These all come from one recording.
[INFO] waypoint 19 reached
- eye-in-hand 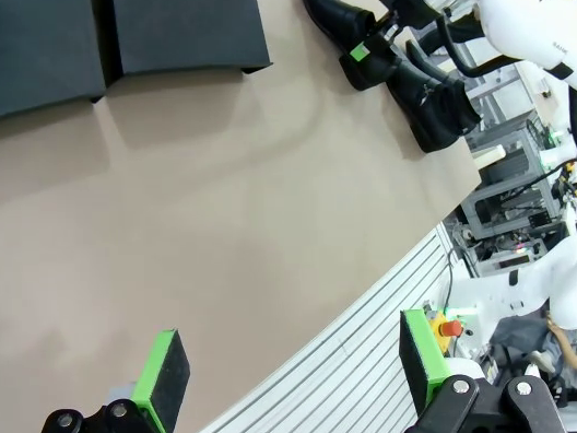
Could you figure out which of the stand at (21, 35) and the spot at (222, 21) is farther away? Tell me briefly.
The spot at (222, 21), by depth.
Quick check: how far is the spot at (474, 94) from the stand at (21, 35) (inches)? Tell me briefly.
Roughly 98.7 inches.
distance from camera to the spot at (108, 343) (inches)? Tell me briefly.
Close to 14.0 inches.
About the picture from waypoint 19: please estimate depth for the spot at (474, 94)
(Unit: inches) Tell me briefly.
Looks like 88.7 inches.
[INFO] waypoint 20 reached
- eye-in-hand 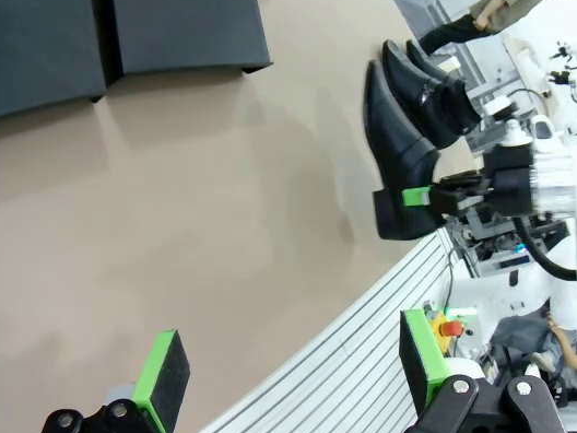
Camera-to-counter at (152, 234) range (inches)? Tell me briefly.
Roughly 16.4 inches from the viewpoint.
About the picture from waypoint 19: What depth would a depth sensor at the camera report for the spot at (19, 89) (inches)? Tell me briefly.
Approximately 11.5 inches.
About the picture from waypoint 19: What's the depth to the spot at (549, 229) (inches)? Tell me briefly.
88.9 inches or so.
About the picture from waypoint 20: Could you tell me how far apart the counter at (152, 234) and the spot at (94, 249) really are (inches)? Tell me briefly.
roughly 2.7 inches
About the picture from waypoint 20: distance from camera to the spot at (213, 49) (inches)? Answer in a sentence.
It's 17.7 inches away.
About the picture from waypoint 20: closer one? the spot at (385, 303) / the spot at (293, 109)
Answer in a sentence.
The spot at (293, 109) is closer to the camera.
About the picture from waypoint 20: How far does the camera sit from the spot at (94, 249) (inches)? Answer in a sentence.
The depth is 14.7 inches.
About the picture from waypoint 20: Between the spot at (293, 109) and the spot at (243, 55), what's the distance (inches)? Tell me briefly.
roughly 5.9 inches
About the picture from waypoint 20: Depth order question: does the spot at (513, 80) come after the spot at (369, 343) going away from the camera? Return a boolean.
true
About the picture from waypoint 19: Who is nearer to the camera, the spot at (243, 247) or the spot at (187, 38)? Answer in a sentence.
The spot at (187, 38) is the nearer one.
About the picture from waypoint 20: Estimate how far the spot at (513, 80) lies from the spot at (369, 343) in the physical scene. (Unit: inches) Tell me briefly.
Around 84.2 inches.
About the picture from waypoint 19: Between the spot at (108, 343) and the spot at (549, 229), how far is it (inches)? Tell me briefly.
Roughly 106.4 inches.
